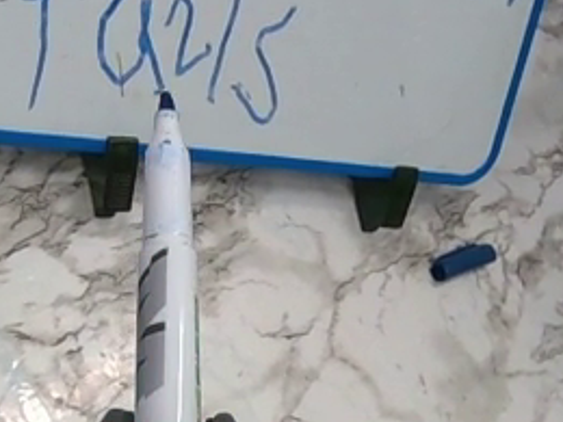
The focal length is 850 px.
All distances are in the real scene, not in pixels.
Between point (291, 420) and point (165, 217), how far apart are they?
24.0 centimetres

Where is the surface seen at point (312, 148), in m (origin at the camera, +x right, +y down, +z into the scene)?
(0.014, -0.028, 0.403)

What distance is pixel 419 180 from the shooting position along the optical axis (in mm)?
443

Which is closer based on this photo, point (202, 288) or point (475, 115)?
point (202, 288)

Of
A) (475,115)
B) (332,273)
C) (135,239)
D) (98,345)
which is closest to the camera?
(98,345)

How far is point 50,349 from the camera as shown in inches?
12.64

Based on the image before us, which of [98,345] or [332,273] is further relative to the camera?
[332,273]

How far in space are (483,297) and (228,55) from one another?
0.647 ft

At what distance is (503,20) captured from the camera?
1.417ft

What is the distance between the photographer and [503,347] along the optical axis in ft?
1.482

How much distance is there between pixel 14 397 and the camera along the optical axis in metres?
0.304

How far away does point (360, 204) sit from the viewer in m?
0.440

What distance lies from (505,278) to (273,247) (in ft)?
0.489

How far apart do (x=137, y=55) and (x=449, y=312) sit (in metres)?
0.208

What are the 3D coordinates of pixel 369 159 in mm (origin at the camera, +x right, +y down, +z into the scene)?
(41, -24, 420)

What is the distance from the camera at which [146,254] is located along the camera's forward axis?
0.138 metres

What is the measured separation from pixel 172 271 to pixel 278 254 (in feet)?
0.884

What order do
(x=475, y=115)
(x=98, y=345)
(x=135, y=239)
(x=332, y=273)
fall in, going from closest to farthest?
1. (x=98, y=345)
2. (x=135, y=239)
3. (x=332, y=273)
4. (x=475, y=115)

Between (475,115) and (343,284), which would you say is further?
(475,115)

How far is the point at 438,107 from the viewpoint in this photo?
1.410 ft

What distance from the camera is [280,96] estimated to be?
15.17 inches

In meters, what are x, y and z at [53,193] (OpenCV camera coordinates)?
(-0.097, -0.007, 0.356)

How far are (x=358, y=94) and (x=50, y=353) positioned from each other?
0.185 metres
